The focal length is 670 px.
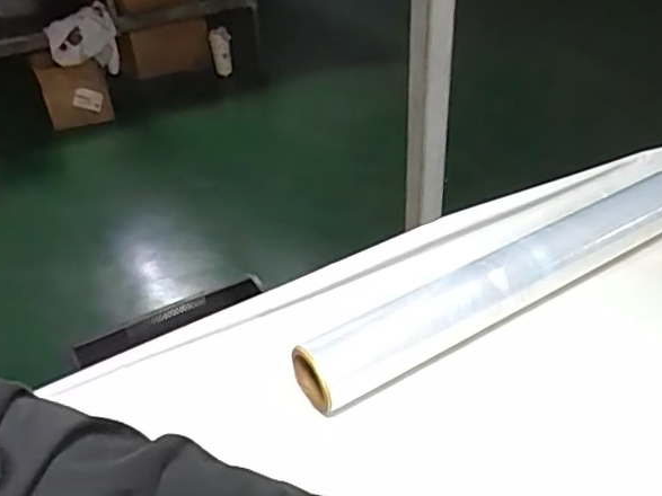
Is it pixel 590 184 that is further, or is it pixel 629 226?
pixel 590 184

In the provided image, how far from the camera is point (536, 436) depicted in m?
0.68

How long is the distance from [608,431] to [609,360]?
73mm

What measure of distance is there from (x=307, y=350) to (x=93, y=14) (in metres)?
2.05

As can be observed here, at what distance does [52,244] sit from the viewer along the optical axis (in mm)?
1841

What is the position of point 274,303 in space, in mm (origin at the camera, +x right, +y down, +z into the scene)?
(-58, 58, 687)

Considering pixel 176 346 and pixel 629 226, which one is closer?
pixel 176 346

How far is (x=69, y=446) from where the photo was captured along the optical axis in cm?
29.8

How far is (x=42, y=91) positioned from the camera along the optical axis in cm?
232.2

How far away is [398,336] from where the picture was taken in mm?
593

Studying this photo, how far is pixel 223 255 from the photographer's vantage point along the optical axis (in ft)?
7.06

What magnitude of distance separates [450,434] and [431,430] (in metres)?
0.02

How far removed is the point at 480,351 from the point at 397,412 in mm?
117

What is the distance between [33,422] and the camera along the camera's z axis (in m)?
0.30

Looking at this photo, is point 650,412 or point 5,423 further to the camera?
point 650,412

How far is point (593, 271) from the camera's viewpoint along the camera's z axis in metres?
0.71

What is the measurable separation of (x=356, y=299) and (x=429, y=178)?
0.15 metres

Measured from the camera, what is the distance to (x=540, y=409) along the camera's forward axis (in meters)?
0.69

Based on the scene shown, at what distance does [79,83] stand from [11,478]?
2234 millimetres

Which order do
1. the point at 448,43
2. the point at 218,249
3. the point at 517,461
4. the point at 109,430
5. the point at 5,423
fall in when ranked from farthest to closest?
1. the point at 218,249
2. the point at 517,461
3. the point at 448,43
4. the point at 109,430
5. the point at 5,423

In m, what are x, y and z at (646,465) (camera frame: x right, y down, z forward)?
(0.323, 0.222, 0.677)

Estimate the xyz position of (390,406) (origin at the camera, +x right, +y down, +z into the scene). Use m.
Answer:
(0.065, 0.172, 0.721)

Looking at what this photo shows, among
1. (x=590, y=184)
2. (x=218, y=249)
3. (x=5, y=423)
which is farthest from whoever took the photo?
(x=218, y=249)
